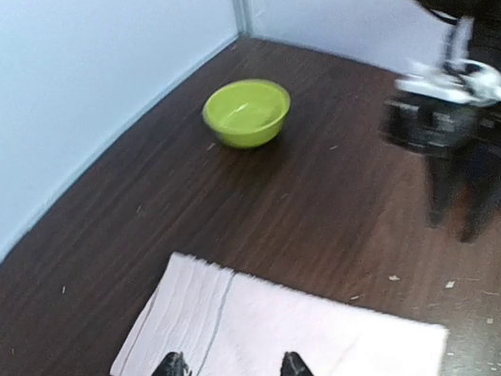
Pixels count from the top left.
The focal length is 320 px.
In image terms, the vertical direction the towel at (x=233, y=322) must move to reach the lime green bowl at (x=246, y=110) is up.
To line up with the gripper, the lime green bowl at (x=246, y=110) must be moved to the left in this image.
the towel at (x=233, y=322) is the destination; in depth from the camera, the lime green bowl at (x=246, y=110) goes closer
